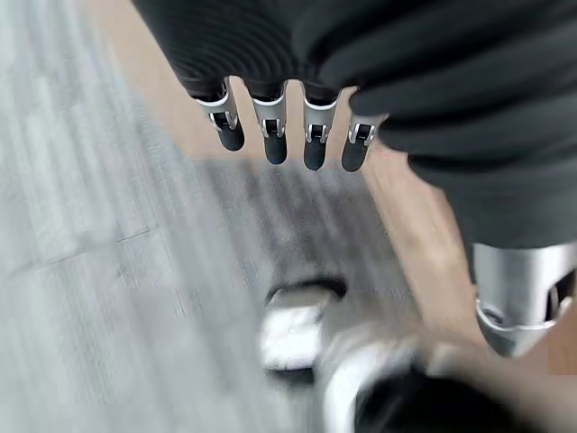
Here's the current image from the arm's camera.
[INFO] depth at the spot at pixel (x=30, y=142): 69.1cm
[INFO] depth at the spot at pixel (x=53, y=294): 63.3cm
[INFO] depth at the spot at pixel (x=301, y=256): 69.3cm
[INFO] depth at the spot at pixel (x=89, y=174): 68.6cm
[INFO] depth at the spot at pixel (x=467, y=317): 63.8cm
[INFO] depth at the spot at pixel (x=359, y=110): 7.5cm
